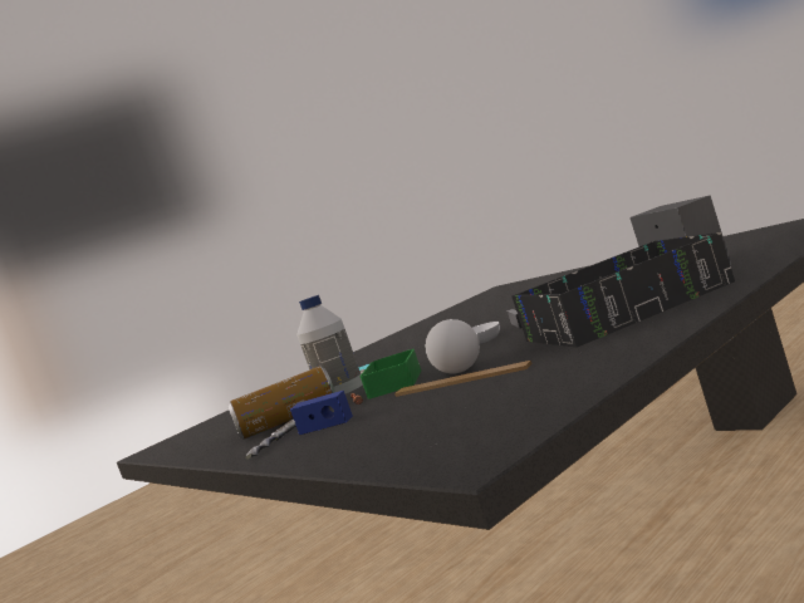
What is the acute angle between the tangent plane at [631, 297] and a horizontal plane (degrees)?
90
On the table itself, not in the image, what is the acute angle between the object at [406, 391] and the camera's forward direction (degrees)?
59
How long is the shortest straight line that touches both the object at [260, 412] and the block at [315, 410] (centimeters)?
6
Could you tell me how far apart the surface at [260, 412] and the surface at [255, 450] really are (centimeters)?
10
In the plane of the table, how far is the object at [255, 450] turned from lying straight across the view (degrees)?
68
